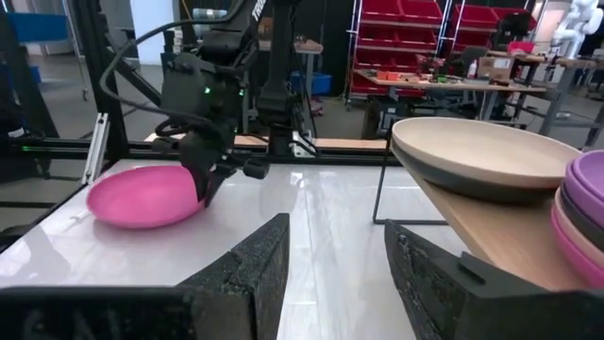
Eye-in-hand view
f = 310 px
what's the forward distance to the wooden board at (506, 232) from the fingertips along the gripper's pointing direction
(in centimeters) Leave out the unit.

12.1

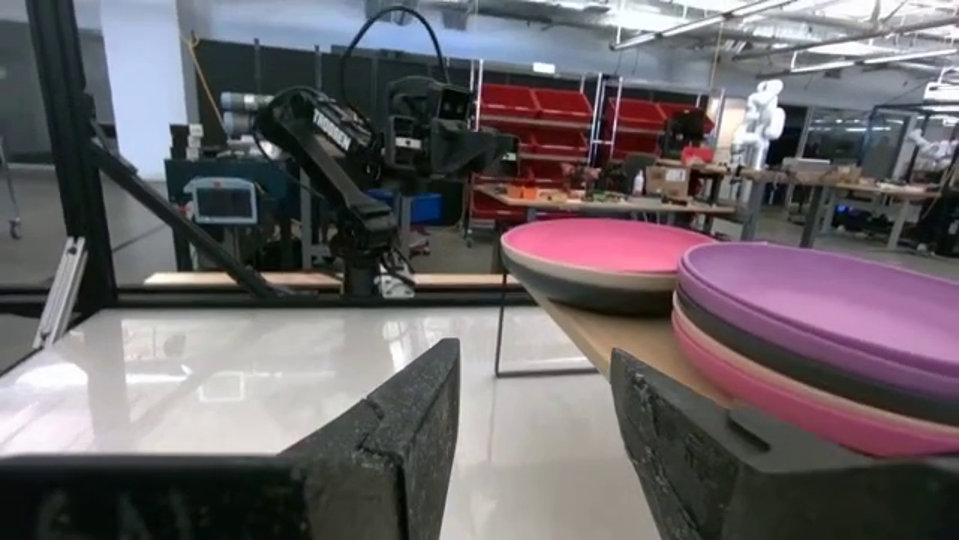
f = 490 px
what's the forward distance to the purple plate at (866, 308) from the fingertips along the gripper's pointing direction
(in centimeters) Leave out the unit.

19.0

